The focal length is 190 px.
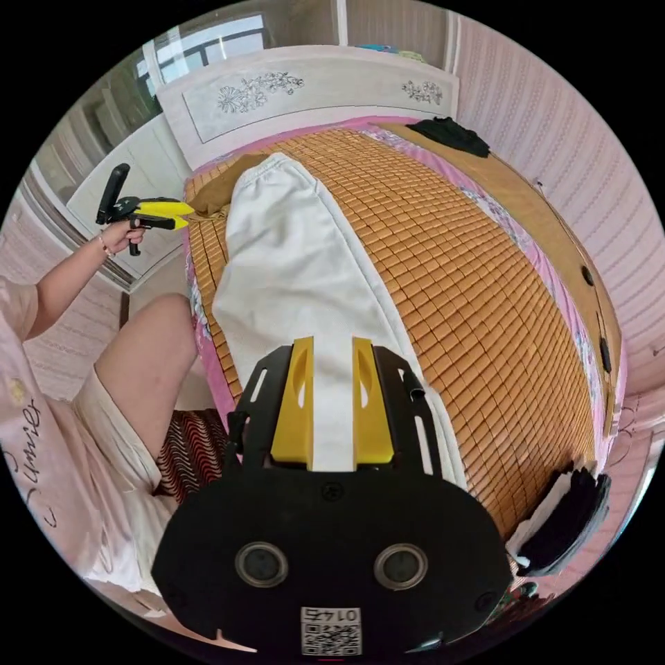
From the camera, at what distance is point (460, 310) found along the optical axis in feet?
1.00

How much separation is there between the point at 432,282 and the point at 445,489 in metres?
0.34

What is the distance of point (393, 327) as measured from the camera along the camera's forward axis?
0.28 metres

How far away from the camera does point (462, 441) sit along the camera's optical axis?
0.790 feet

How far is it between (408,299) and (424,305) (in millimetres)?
31

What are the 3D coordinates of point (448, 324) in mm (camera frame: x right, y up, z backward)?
(192, 26, -294)

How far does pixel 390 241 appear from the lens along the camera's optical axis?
0.34 metres

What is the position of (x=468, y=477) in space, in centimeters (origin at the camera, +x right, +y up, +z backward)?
(21.6, -22.0, -22.0)

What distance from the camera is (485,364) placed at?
275 millimetres

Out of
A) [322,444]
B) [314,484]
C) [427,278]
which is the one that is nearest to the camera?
[314,484]

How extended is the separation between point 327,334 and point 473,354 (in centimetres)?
24.7

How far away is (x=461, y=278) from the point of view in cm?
32.3

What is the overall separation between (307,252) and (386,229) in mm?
176

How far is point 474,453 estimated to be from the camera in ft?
0.77

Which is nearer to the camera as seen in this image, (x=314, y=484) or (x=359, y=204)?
(x=314, y=484)

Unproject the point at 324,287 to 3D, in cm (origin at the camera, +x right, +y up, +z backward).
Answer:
(-1.5, 8.2, -29.6)

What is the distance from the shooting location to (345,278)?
30.1cm

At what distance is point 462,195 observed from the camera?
41.3 cm

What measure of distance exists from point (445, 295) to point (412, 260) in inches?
3.51

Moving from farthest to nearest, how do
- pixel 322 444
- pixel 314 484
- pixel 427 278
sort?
pixel 427 278 > pixel 322 444 > pixel 314 484

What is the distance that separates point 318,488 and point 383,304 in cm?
27.5

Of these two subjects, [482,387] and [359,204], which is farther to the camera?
[359,204]

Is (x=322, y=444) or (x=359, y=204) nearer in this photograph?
(x=322, y=444)
